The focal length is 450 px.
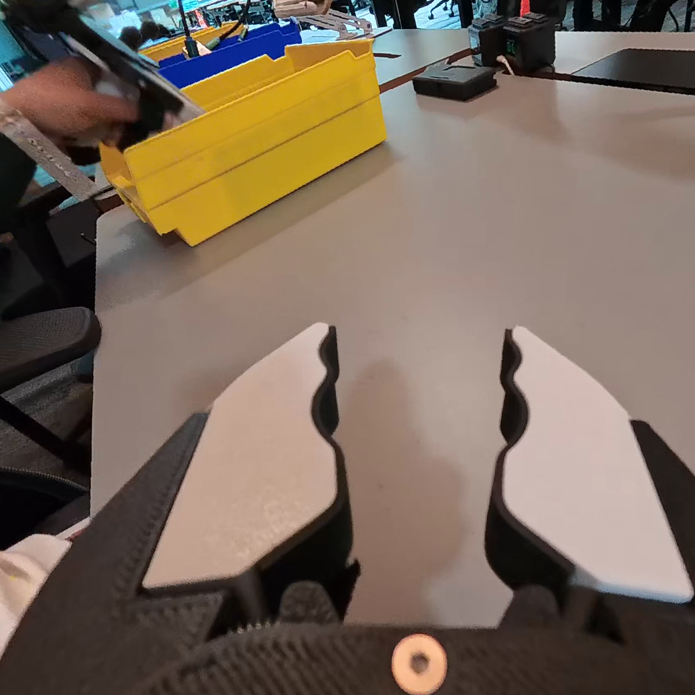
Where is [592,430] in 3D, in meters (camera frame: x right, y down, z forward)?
(0.050, 0.017, 0.082)

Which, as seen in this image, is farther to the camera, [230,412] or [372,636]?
[230,412]

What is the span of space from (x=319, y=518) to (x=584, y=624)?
0.140 ft

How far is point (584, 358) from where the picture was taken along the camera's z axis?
0.215m

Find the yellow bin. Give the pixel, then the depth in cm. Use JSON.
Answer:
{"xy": [258, 150], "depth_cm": 47.6}

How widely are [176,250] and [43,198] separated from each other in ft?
2.000

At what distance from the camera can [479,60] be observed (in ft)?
2.170

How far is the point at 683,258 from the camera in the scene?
239 mm

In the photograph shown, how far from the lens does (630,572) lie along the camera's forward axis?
5.8 cm

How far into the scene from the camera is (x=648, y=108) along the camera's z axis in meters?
0.397

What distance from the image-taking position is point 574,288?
254 mm

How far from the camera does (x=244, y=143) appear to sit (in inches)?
18.32

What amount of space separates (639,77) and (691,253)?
13.85 inches

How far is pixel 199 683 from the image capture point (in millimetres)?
51

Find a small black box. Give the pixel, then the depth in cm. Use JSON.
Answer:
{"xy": [454, 81], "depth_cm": 58.0}

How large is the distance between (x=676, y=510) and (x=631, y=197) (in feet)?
1.035

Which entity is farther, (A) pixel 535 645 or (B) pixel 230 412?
(B) pixel 230 412

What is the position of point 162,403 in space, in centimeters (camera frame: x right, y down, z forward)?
(-11.4, 3.7, 31.5)

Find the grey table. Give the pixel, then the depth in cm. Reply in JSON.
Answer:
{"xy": [640, 283], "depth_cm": 23.7}

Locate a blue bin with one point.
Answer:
(234, 52)
